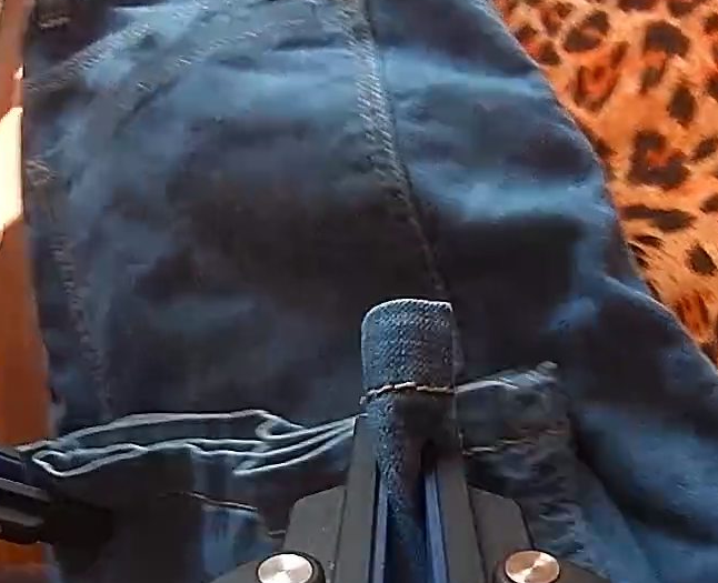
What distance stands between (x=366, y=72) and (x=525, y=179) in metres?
0.059

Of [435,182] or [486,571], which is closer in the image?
[486,571]

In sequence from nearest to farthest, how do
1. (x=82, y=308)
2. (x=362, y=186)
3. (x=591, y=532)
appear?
(x=591, y=532) < (x=362, y=186) < (x=82, y=308)

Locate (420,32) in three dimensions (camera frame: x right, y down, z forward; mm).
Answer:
(18, -79, 197)

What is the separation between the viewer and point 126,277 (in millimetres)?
215

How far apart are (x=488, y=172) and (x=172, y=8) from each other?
0.152 meters

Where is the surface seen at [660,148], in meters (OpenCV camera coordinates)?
(0.087, -0.041, 0.181)

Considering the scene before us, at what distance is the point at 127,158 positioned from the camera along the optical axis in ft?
0.728

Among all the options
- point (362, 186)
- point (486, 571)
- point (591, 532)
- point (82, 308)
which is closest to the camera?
point (486, 571)

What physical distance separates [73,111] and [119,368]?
106 mm

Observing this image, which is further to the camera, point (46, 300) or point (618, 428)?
point (46, 300)

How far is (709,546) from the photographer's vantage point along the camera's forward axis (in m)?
0.133

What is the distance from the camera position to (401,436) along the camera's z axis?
118 millimetres

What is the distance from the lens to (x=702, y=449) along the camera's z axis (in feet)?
0.461

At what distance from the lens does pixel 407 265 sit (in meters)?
0.174

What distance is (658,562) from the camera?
0.455 feet

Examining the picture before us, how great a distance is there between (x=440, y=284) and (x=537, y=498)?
0.190ft

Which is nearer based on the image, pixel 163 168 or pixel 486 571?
pixel 486 571

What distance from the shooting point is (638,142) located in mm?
185

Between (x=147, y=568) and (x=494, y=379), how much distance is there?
125 mm

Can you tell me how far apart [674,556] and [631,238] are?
3.39 inches

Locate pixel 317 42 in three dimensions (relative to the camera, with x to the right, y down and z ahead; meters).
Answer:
(-0.014, -0.078, 0.206)

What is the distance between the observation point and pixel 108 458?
0.623 feet
